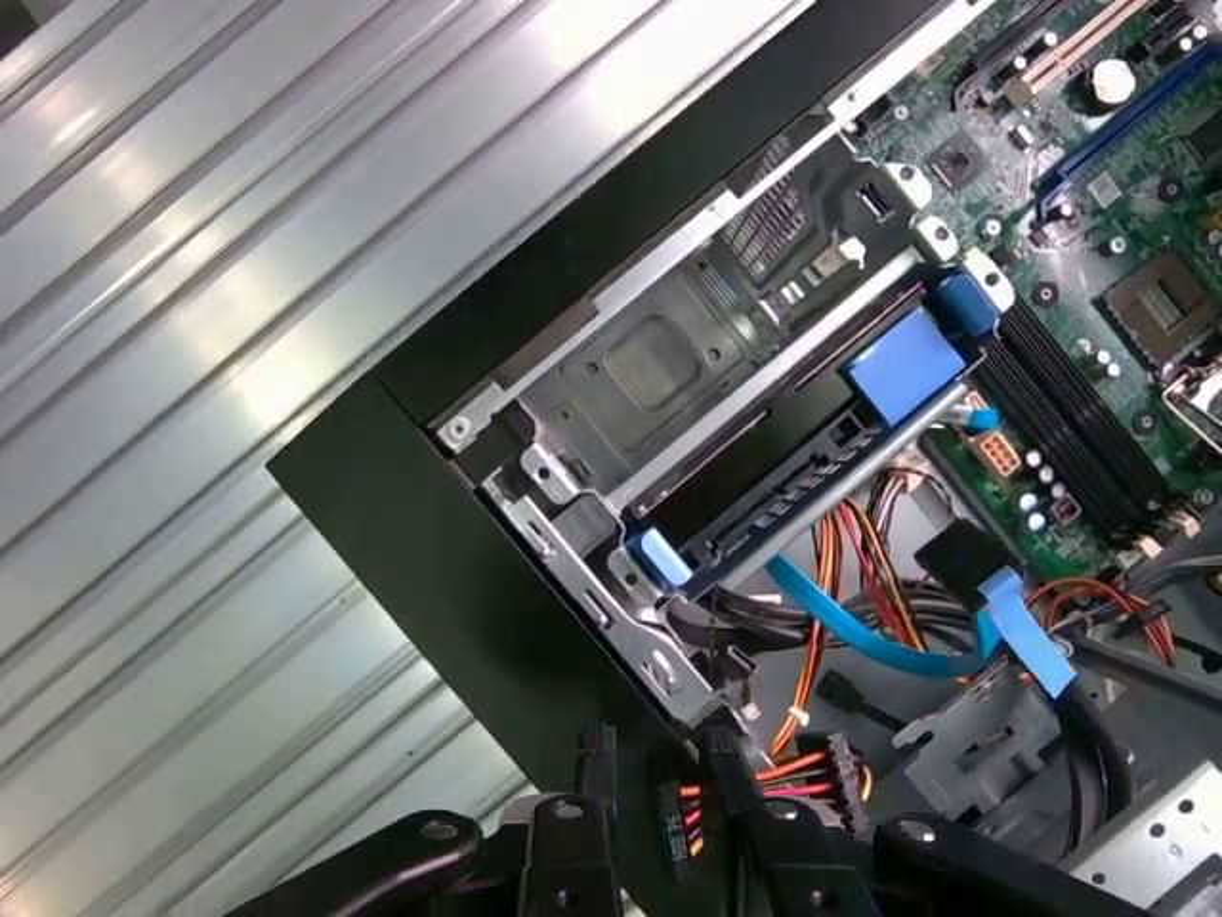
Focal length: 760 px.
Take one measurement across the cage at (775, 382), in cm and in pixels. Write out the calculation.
Real size ~ 13.9 cm
Edges: (555, 575), (950, 230)
Apparent size = sqrt((950 - 555)**2 + (575 - 230)**2) = 524 px
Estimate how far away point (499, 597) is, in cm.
18.5
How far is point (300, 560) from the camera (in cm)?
35.9
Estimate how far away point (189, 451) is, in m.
0.357
